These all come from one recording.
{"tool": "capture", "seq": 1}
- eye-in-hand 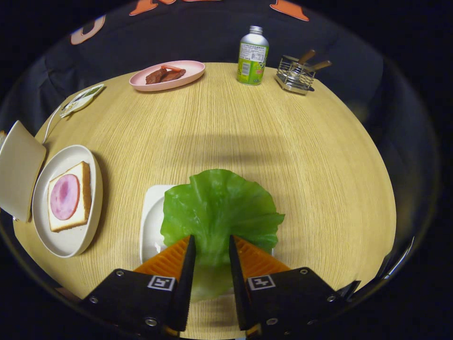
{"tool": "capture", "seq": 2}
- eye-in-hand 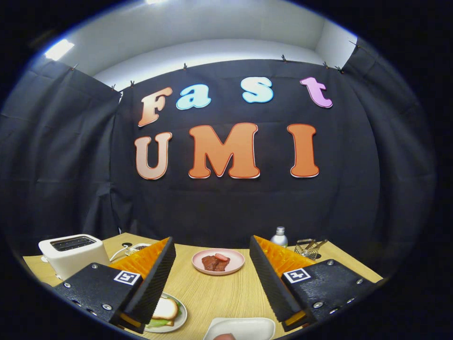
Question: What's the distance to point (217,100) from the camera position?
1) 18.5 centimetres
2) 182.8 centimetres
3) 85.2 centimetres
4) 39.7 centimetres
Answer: 3

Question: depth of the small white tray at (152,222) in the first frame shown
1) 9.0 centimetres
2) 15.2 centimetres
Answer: 2

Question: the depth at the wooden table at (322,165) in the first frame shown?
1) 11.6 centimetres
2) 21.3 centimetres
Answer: 2

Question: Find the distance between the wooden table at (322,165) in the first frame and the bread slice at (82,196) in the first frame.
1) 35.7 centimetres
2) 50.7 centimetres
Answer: 1

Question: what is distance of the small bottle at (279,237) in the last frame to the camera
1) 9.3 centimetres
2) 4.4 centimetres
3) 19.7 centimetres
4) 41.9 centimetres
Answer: 4

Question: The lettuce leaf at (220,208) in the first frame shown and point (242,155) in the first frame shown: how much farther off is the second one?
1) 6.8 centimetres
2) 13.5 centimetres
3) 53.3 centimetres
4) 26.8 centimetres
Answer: 1

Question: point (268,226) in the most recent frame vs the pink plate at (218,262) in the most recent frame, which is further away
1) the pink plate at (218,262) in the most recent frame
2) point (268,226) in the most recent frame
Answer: 2

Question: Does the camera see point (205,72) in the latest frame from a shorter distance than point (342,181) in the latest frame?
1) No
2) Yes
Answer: 1

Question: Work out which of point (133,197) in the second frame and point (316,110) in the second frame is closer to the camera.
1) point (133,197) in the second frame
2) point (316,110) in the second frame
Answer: 2

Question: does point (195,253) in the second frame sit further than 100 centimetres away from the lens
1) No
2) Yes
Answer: 1

